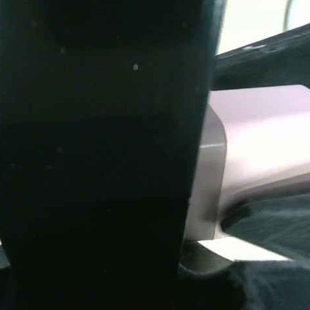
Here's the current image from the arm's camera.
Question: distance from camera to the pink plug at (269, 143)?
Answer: Depth: 6.8 centimetres.

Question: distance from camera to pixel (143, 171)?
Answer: Depth: 4.3 centimetres.

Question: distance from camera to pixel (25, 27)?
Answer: Depth: 3.0 centimetres.

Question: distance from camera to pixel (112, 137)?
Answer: Depth: 3.9 centimetres.

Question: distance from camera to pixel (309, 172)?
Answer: Depth: 7.5 centimetres.

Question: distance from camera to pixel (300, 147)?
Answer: Depth: 7.0 centimetres.

